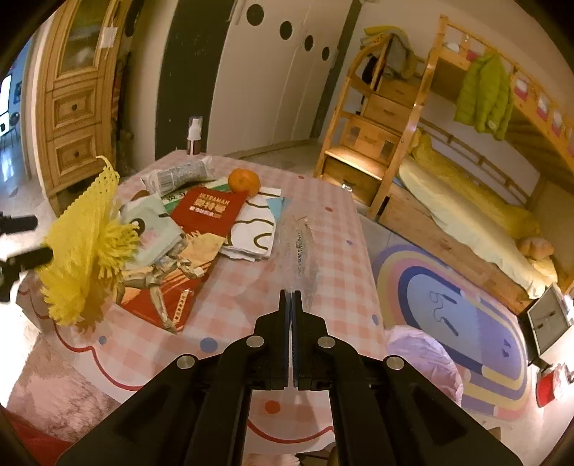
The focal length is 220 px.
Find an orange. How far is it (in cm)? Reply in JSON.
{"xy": [243, 181], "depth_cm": 28.0}
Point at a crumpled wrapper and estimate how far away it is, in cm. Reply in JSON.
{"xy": [181, 175], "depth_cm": 26.7}
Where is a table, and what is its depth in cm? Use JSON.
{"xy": [333, 229], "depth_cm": 34.8}
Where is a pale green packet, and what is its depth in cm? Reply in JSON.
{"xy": [150, 229], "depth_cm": 19.6}
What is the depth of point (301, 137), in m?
2.256
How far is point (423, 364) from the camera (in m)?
0.405
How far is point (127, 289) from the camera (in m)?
0.163
